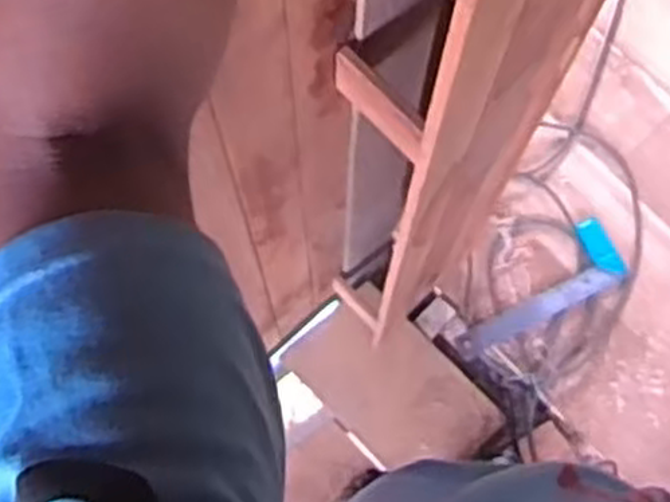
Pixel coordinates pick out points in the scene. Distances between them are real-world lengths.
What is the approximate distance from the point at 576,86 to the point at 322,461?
0.730 m

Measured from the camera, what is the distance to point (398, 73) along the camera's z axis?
2.632 ft

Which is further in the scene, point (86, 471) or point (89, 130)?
point (89, 130)

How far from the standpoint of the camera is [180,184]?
13.72 inches

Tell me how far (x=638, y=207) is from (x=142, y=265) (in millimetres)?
1390

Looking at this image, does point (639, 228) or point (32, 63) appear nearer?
point (32, 63)

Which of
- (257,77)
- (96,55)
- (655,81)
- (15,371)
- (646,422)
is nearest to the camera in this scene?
(15,371)

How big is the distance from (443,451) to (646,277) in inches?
16.53

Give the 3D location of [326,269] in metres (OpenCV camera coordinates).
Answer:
(-0.011, 0.024, 1.330)

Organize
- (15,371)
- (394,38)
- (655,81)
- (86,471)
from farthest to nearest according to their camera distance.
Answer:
(655,81) > (394,38) > (15,371) > (86,471)

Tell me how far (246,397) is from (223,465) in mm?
28

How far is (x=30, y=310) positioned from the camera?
0.928 ft

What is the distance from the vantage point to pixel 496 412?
145.7cm

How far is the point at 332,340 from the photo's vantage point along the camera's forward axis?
1.459 m

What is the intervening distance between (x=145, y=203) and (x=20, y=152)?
0.044 m

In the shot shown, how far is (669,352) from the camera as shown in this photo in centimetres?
149.4

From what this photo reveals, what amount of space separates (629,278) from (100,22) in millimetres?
1339

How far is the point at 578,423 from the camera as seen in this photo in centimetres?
144.4

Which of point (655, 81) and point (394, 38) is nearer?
point (394, 38)

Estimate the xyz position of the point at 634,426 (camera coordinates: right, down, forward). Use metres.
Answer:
(0.433, 0.253, 1.443)

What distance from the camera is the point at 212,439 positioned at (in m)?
0.271

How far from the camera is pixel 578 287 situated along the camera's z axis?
1528 mm

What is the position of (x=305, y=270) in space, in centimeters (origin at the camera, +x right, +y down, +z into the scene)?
(-3.7, 2.4, 126.1)
